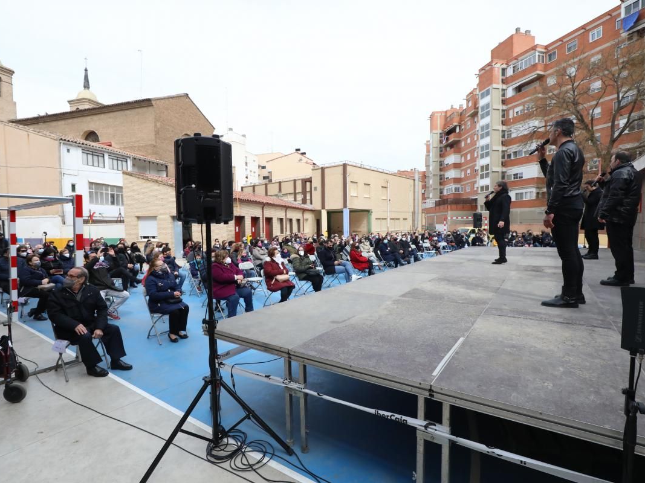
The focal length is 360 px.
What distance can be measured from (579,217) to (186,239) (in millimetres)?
20733

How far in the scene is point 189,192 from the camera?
2641 millimetres

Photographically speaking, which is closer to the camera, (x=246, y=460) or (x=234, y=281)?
(x=246, y=460)

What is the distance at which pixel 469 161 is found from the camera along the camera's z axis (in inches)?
1753

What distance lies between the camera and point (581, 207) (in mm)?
3390

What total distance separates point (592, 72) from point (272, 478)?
95.2ft

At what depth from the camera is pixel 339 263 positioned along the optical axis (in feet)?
32.5

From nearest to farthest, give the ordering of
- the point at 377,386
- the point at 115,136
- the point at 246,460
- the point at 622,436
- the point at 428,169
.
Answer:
the point at 622,436 < the point at 246,460 < the point at 377,386 < the point at 115,136 < the point at 428,169

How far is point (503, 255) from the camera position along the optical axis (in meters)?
7.38

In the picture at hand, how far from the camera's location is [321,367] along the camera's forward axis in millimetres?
2549

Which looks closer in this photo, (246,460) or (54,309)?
(246,460)

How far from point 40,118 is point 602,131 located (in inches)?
1915

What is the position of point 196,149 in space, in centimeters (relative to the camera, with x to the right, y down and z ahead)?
(-95, -69, 265)

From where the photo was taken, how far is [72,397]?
11.9 ft

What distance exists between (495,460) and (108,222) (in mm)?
28004

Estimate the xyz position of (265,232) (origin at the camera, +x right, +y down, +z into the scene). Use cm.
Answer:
(-415, -63, 2554)

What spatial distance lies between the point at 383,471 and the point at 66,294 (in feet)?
13.2

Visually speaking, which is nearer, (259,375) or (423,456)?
(423,456)

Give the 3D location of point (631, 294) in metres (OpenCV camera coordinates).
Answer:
(1.30, 0.23, 1.52)

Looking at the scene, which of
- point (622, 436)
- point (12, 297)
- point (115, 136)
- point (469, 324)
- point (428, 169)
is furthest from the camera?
point (428, 169)

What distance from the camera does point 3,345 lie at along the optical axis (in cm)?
354

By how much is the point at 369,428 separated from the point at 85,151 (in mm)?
27326

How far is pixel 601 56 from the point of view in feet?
77.5
